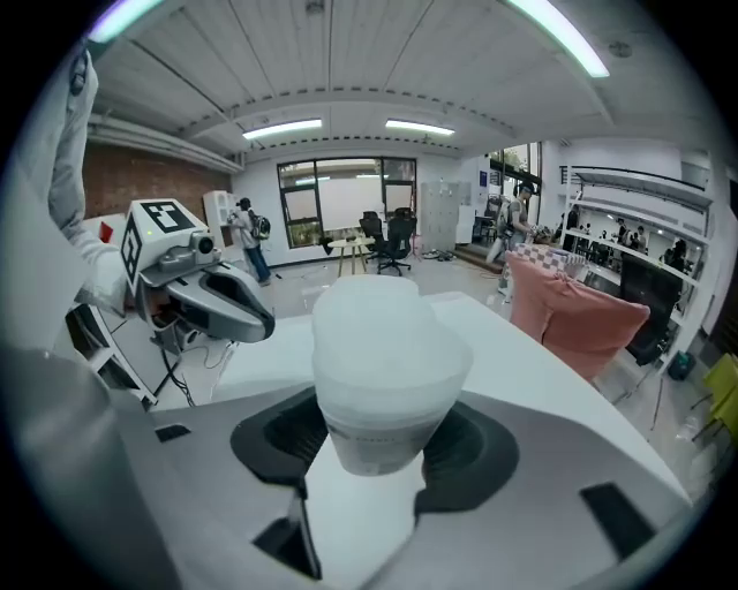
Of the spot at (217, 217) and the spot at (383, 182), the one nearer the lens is the spot at (217, 217).
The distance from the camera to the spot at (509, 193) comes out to 4.79 m.
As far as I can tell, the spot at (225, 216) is 2.76 m from the camera.
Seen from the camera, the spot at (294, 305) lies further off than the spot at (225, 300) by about 2.60 m.
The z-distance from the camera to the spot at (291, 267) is 4.55 m.
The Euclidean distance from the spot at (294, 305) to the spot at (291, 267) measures 2.28 m.
